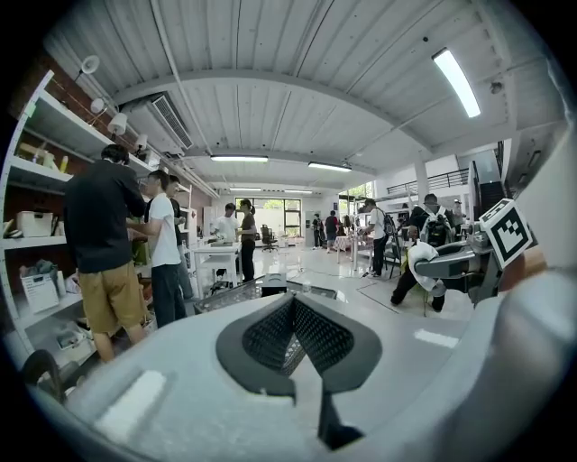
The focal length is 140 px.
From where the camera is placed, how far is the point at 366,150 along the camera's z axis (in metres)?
2.77

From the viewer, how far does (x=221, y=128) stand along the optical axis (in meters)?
2.04

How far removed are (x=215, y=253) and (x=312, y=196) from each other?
423.9 centimetres

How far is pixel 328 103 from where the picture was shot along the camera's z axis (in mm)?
1570

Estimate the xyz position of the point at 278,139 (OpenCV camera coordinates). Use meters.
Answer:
(-0.254, -1.857, 2.572)

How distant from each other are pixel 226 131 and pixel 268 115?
0.89m

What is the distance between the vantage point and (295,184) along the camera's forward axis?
4790 millimetres

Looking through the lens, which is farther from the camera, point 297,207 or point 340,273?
point 297,207

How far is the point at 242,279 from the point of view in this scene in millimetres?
2318

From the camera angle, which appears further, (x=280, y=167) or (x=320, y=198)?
(x=320, y=198)

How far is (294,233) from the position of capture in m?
5.07

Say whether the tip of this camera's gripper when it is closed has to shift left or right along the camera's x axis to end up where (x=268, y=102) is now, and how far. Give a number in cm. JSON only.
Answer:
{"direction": "left", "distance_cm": 33.3}

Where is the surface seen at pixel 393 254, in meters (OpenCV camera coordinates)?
(2.101, 0.561, 2.351)

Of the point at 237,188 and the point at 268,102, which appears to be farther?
the point at 237,188

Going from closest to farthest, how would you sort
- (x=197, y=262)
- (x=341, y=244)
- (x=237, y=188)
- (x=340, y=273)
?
(x=197, y=262) → (x=340, y=273) → (x=341, y=244) → (x=237, y=188)

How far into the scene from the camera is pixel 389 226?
7.796 feet

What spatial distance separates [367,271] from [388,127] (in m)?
3.01

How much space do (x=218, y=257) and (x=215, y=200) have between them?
3675 millimetres

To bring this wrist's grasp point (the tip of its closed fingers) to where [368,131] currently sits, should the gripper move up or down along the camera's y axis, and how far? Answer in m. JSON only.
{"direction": "up", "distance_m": 1.911}

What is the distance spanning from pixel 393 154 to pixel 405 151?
0.32m

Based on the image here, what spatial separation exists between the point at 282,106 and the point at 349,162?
2.58 metres

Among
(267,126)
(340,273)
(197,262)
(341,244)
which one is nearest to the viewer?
(197,262)

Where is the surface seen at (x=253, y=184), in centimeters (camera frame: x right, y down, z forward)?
(-132.3, -156.3, 473.6)

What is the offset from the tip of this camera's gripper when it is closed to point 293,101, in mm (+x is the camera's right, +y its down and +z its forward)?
(40, -1912, 1470)

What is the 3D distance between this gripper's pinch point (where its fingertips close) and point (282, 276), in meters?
0.87

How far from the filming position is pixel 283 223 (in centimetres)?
504.9

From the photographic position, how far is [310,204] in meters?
5.13
